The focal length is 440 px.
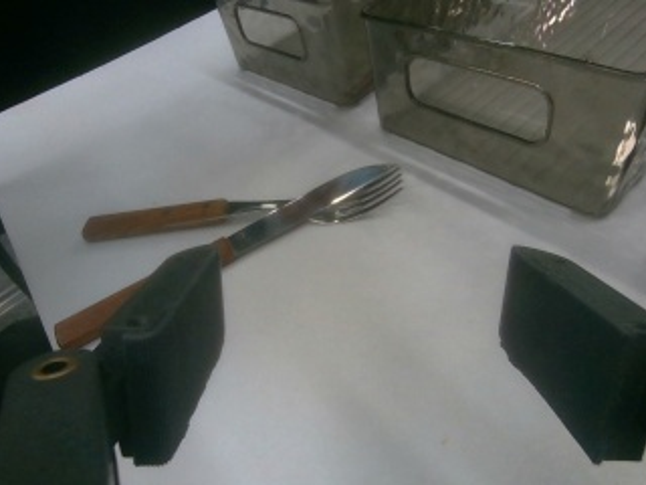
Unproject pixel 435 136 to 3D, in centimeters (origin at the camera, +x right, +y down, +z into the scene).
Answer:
(6.6, -6.3, 25.9)

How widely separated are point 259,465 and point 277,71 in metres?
0.29

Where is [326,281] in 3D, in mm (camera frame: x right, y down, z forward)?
(2, 20, 221)

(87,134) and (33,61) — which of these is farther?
(33,61)

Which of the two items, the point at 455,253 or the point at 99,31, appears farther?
the point at 99,31

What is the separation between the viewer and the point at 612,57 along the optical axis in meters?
0.29

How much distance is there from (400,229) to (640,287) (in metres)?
0.11

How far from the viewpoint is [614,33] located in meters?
0.31

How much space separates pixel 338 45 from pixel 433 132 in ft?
0.29

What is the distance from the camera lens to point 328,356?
19.3cm

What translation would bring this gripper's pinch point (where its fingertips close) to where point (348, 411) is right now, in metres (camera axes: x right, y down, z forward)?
(0.001, 0.061, 0.063)

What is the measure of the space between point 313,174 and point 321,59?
0.285 feet

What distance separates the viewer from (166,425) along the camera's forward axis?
6.9 centimetres

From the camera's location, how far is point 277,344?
0.665ft

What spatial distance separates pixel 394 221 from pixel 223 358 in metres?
0.11

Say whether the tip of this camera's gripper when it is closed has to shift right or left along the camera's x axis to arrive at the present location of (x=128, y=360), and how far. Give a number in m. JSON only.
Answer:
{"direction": "left", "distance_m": 0.038}

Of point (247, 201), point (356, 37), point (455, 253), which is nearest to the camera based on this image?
point (455, 253)

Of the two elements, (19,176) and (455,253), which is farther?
(19,176)

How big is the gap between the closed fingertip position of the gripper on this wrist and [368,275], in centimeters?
10.7

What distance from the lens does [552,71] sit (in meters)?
0.18

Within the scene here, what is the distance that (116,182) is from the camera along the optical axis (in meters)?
0.32

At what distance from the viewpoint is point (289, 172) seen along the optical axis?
287 mm

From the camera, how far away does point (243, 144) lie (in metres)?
0.32

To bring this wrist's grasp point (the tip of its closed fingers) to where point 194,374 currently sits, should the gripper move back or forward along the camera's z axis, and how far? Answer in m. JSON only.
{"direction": "back", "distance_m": 0.031}

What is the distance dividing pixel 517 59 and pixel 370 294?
0.12m

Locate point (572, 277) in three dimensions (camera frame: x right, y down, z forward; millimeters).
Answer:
(47, 7, 82)

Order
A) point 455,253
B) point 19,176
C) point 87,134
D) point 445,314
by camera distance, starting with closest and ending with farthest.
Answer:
point 445,314, point 455,253, point 19,176, point 87,134
